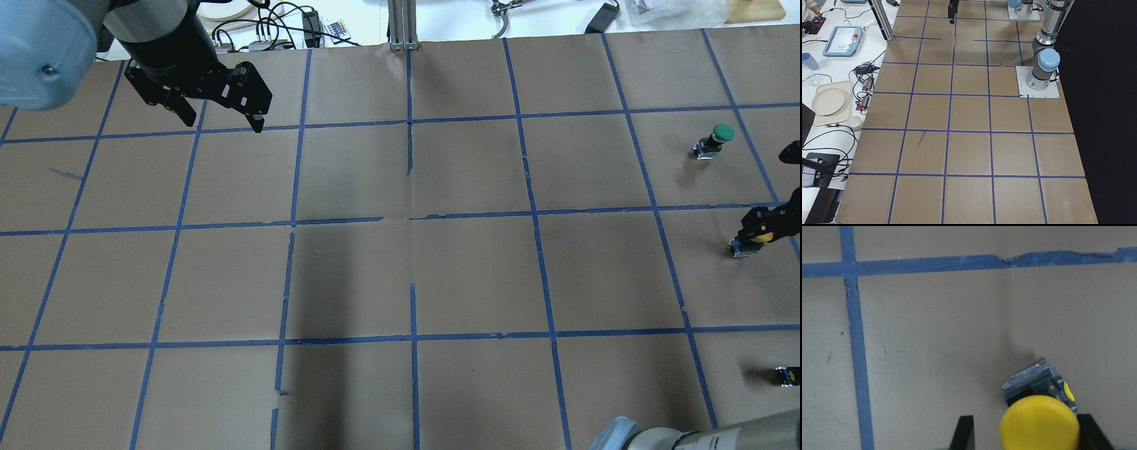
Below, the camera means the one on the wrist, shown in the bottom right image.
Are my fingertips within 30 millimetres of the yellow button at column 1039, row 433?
Yes.

